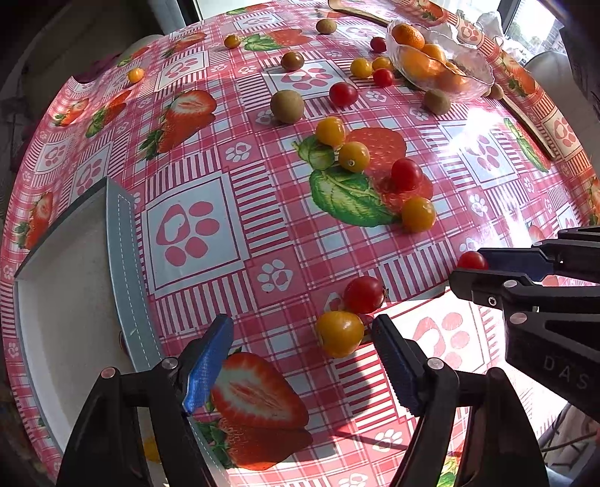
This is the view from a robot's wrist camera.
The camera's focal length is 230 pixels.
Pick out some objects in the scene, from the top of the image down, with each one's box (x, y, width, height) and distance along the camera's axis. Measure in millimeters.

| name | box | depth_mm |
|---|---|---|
| brown round fruit | [280, 51, 24, 21] | 162 |
| yellow cherry tomato | [350, 58, 23, 21] | 159 |
| brown round fruit | [423, 89, 28, 26] | 143 |
| brown round fruit | [270, 90, 34, 34] | 138 |
| yellow cherry tomato | [315, 117, 30, 31] | 135 |
| yellow cherry tomato | [338, 141, 32, 32] | 129 |
| yellow cherry tomato | [401, 197, 35, 36] | 119 |
| yellow cherry tomato | [315, 311, 49, 47] | 104 |

